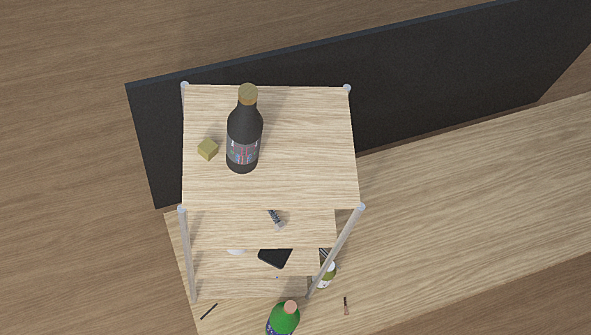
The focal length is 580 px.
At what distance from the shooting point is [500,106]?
2790 millimetres

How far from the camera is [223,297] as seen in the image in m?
1.656

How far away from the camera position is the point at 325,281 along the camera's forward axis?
64.35 inches

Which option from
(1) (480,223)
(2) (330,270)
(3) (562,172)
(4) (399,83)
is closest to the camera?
(2) (330,270)

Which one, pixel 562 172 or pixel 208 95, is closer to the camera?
pixel 208 95

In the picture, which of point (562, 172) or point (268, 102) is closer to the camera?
point (268, 102)

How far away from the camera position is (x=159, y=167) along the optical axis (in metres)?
2.097

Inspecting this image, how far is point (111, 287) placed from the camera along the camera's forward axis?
2.262 meters

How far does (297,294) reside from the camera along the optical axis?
168.7 centimetres

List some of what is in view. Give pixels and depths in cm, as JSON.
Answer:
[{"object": "block", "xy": [208, 149], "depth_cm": 105.8}, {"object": "bottle", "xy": [283, 319], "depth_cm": 143.3}]

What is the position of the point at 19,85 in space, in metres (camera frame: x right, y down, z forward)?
(-1.233, -0.365, 2.596)

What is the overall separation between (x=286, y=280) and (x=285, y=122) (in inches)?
27.70

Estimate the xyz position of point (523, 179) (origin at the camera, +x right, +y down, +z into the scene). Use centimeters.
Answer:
(76.8, 4.1, 196.4)

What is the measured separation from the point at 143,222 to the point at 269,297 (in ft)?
2.984

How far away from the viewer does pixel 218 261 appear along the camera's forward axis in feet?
4.809

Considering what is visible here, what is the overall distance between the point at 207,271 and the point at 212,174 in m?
0.462

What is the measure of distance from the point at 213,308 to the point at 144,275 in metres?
0.746

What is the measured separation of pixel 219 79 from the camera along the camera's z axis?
1738 mm
